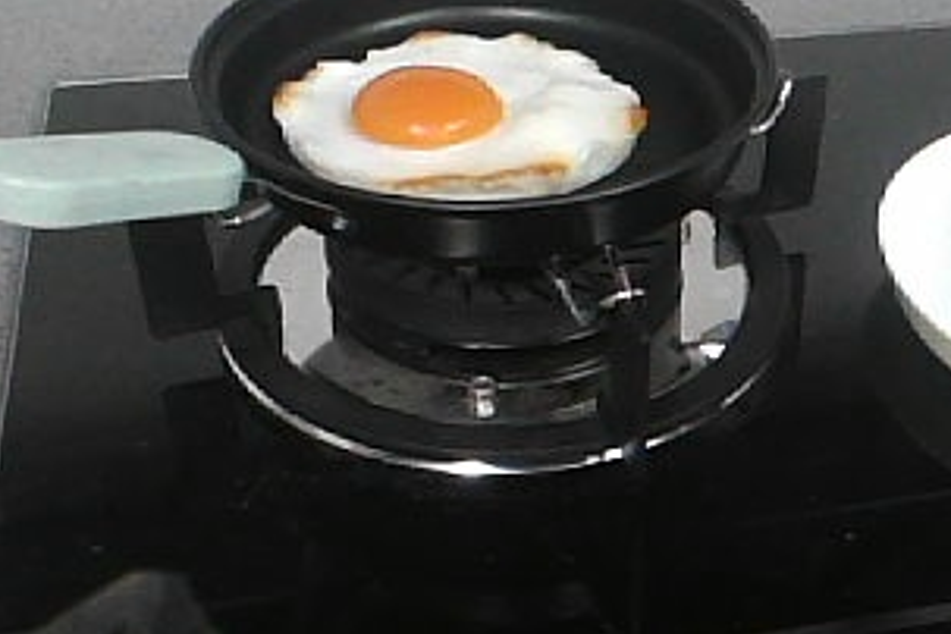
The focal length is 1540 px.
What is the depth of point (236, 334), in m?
0.452
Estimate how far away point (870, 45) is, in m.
0.651
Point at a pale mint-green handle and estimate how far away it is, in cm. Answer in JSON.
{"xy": [76, 177], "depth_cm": 33.0}
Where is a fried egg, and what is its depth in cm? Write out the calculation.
Location: (444, 114)
Edges: (274, 116), (644, 116)
Apparent size = 644 - 274 = 370 px
Real size ~ 10.6 cm
Distance from the camera = focal length * real size / apparent size = 1540 * 10.6 / 370 = 44.1 cm
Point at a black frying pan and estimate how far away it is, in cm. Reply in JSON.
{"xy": [676, 36], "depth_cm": 48.3}
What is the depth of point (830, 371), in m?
0.470
